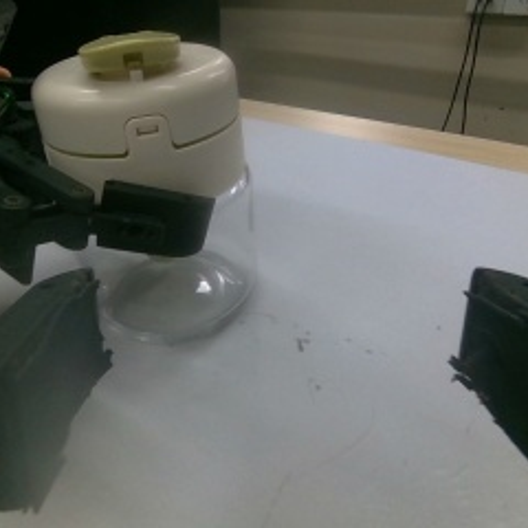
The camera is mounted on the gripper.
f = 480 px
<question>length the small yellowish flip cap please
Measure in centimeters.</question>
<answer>3.1</answer>
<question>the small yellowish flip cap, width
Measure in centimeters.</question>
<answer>1.2</answer>
